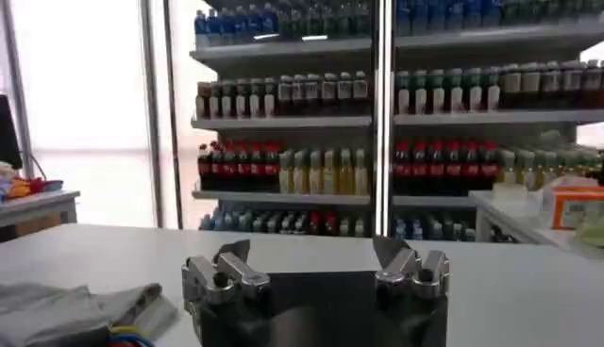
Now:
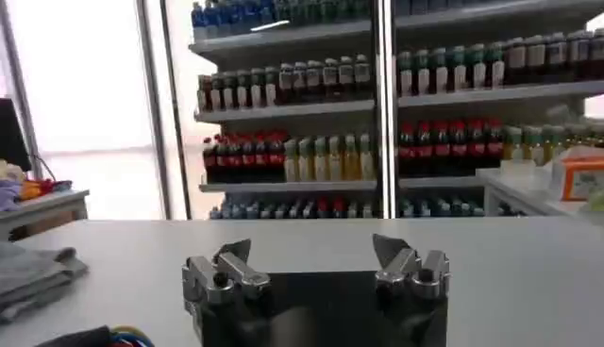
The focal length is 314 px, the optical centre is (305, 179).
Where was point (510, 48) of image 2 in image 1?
[506, 73]
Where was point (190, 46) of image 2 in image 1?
[191, 53]
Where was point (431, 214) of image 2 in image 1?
[423, 233]
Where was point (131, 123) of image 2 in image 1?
[128, 124]
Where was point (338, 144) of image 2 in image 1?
[333, 158]
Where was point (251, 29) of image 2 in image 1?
[253, 40]
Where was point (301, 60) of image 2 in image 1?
[301, 73]
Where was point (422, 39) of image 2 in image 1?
[421, 59]
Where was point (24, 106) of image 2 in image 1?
[20, 105]
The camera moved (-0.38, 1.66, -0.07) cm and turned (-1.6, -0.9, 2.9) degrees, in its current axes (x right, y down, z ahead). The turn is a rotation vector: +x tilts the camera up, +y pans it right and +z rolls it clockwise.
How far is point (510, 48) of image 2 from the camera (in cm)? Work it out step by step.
Match in image 1: (506, 73)
Lens distortion: small
Corrected for the turn = (506, 73) rotated by (1.6, 0.9, -2.9) degrees = (509, 52)
Shift in y = 52 - 48 = 4 px, too small to triangulate
Depth by eye ≈ 127.3 cm
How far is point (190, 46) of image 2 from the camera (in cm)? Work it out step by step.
Match in image 1: (191, 53)
Lens distortion: small
Corrected for the turn = (191, 53) rotated by (1.6, 0.9, -2.9) degrees = (189, 49)
Shift in y = 49 - 46 = 3 px, too small to triangulate
Depth by eye ≈ 157.2 cm
